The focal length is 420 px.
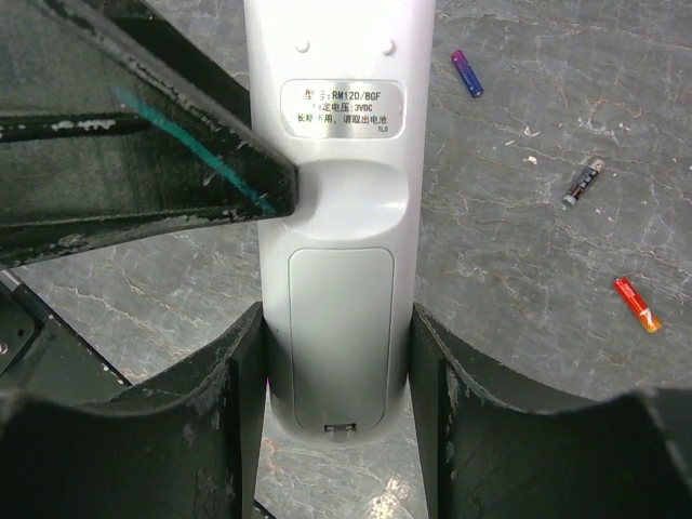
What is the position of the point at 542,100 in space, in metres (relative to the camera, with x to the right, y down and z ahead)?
(0.166, -0.134, 0.351)

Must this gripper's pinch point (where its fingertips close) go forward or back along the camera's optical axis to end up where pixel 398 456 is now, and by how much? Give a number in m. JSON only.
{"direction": "forward", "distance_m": 0.169}

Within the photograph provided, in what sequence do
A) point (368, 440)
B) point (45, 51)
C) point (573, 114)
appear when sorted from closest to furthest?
point (45, 51), point (368, 440), point (573, 114)

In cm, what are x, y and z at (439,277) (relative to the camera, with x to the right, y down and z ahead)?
(7.6, 1.4, 33.8)

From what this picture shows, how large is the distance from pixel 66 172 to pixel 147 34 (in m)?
0.08

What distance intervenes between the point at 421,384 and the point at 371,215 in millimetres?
46

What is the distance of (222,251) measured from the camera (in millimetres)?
370

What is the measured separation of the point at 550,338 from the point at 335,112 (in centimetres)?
28.9

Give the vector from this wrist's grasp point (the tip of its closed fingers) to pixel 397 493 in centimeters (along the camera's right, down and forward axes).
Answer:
(4.2, 15.7, 16.5)

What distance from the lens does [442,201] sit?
1.142 feet

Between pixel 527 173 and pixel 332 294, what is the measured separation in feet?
0.94

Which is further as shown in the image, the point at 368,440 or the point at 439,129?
the point at 439,129

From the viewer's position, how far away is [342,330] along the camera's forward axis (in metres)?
0.12

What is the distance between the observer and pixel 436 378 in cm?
9.4

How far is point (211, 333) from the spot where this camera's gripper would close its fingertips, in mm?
240

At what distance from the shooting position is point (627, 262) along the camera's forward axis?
319 mm

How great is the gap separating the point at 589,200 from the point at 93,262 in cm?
43.2

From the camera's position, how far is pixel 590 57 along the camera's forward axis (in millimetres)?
351

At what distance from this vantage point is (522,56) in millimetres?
360

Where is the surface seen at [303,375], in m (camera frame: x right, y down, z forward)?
(-0.012, 0.033, 0.122)

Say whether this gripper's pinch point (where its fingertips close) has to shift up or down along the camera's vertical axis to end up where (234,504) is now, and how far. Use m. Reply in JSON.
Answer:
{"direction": "down", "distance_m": 0.033}

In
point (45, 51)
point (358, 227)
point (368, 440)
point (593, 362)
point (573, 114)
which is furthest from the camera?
point (573, 114)

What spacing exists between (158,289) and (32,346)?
129 millimetres

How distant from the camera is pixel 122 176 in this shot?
0.08m

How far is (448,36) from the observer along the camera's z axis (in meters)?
0.37

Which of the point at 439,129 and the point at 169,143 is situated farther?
the point at 439,129

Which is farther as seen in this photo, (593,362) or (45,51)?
(593,362)
